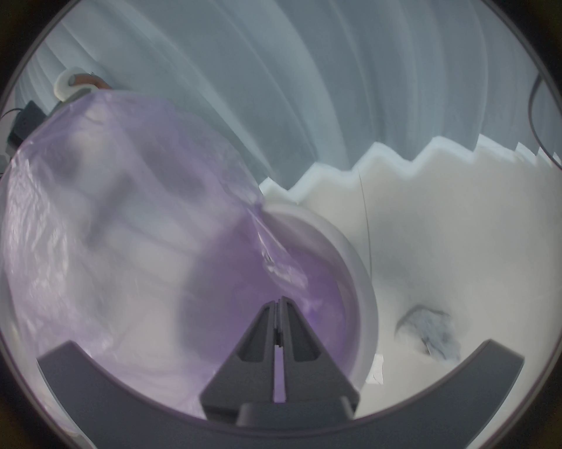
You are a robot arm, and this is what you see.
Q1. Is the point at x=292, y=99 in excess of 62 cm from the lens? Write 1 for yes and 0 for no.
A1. 0

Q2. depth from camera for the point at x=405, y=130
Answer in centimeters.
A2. The point at x=405, y=130 sits about 26.4 cm away.

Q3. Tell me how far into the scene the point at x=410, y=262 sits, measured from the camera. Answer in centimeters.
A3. Close to 23.3 cm.

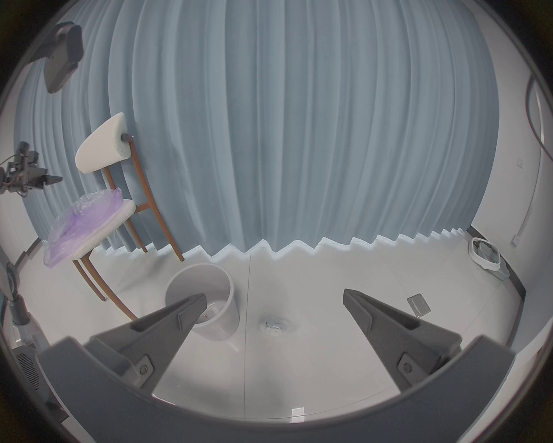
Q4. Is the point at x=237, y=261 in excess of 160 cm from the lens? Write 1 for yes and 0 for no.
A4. 0

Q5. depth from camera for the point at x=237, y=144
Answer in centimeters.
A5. The point at x=237, y=144 sits about 51.5 cm away.

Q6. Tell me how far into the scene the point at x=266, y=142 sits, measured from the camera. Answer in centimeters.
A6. Close to 54.4 cm.

